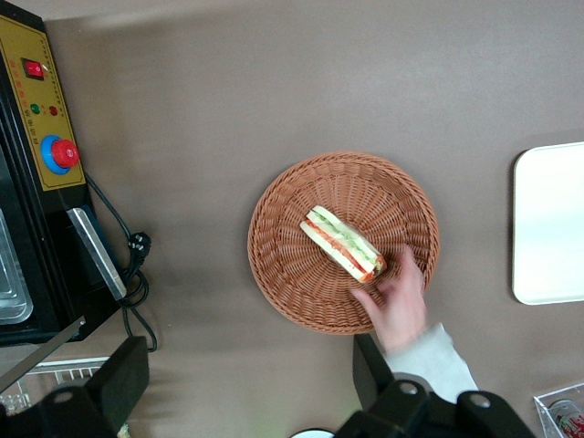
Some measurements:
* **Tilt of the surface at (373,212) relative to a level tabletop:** 2 deg
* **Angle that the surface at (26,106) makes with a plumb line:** 6 deg
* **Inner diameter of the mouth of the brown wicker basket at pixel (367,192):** 26.9 centimetres
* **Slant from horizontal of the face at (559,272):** 1 deg
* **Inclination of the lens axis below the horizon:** 78 deg
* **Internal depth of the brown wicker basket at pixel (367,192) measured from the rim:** 4.7 centimetres
